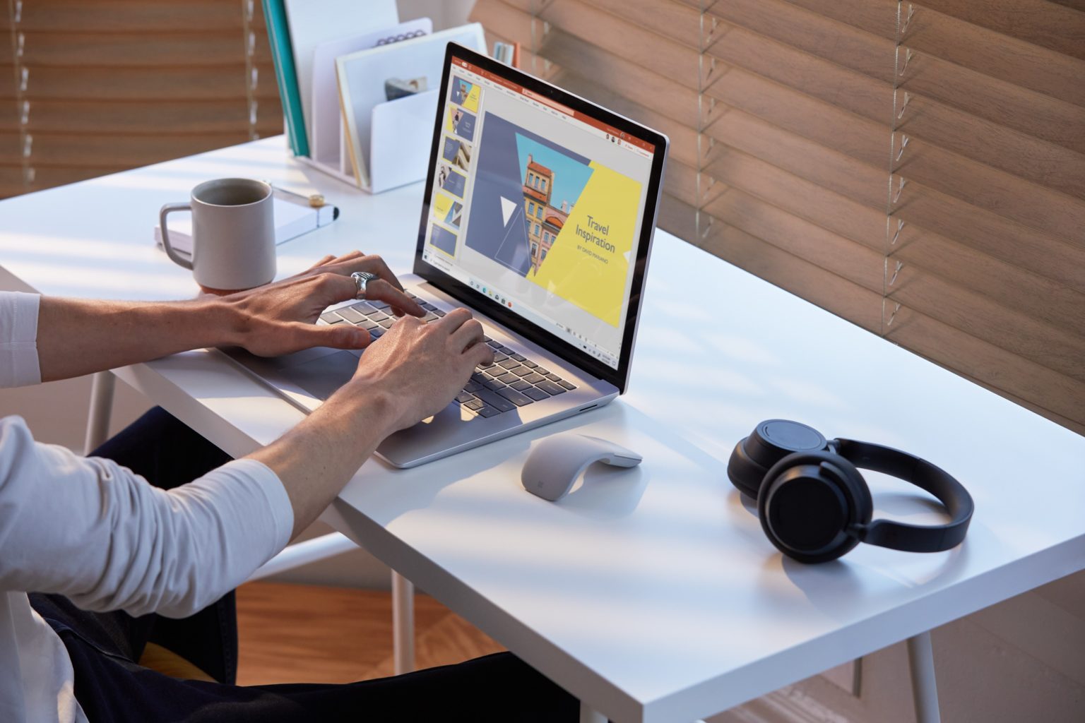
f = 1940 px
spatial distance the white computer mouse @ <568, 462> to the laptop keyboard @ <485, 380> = 17 cm
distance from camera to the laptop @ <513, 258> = 164 cm
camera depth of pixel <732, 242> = 200 cm
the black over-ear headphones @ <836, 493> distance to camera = 133 cm
